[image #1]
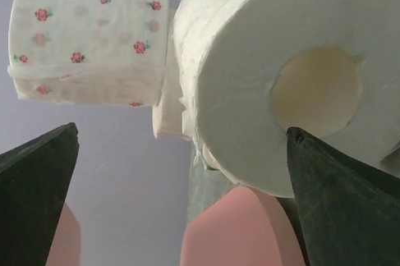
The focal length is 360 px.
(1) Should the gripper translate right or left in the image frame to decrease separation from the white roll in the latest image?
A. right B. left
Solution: B. left
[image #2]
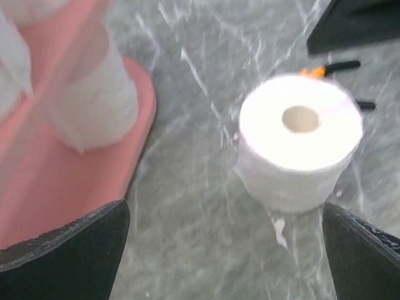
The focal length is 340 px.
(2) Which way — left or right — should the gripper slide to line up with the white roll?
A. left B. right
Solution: B. right
